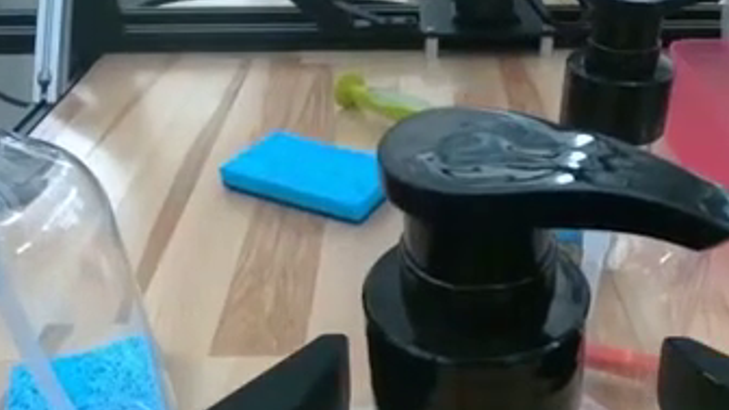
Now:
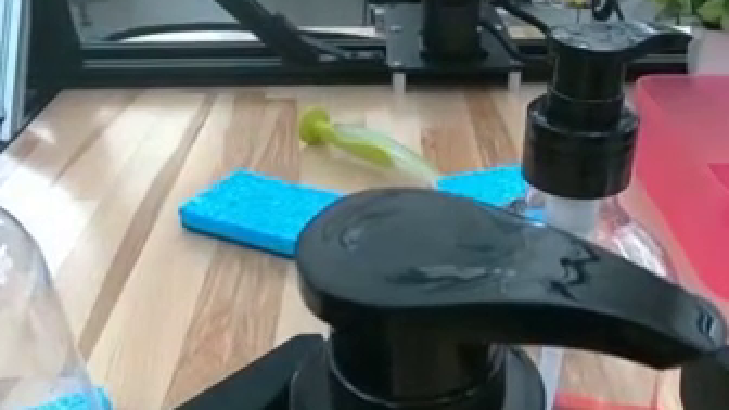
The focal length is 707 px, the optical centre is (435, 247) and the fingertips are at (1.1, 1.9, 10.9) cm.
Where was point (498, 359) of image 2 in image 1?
[554, 258]
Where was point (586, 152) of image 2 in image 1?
[623, 101]
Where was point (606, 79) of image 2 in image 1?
[644, 31]
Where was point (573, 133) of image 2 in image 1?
[611, 82]
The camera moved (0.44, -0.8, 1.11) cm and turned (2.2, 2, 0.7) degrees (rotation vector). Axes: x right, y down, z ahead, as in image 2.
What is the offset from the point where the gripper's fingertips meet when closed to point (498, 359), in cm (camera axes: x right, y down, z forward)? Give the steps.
Same point in image 1: (554, 258)
Lens distortion: small
Without the rotation = (554, 258) rotated by (-2.2, -2, -0.7) degrees = (529, 284)
Parallax in y = 284 - 359 = -75 px
Pixels from centre = 284 - 247 = 37 px
Depth = (focal length · move down - pixels from centre · move ahead) / parallax = (707 · (-0.8) - 37 · 1.11) / (-75) = (-565.6 - 41.07) / (-75) = -606.67 / (-75) = 8.1 cm
Right of the camera = (x - centre x) · depth / focal length = (498 - 435) · 8.1 / 707 = 0.7 cm
Down from the camera = (y - centre y) · depth / focal length = (359 - 247) · 8.1 / 707 = 1.3 cm
Offset = (right, down, depth) - fingertips = (0.7, 1.3, 8.1) - (1.1, 1.9, 10.9) = (-0.4, -0.6, -2.8) cm
Is that point where the fingertips would close? maybe
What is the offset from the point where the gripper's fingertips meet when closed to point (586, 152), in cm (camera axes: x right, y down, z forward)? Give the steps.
Same point in image 1: (623, 101)
Lens distortion: small
Without the rotation = (623, 101) rotated by (-2.2, -2, -0.7) degrees = (594, 128)
Parallax in y = 128 - 152 = -24 px
Pixels from centre = 128 - 247 = -119 px
Depth = (focal length · move down - pixels from centre · move ahead) / parallax = (707 · (-0.8) - (-119) · 1.11) / (-24) = (-565.6 - (-132.09)) / (-24) = -433.51 / (-24) = 18.1 cm
Right of the camera = (x - centre x) · depth / focal length = (586 - 435) · 18.1 / 707 = 3.9 cm
Down from the camera = (y - centre y) · depth / focal length = (152 - 247) · 18.1 / 707 = -2.4 cm
Offset = (right, down, depth) - fingertips = (3.9, -2.4, 18.1) - (1.1, 1.9, 10.9) = (2.8, -4.3, 7.2) cm
Is that point where the fingertips would close? no
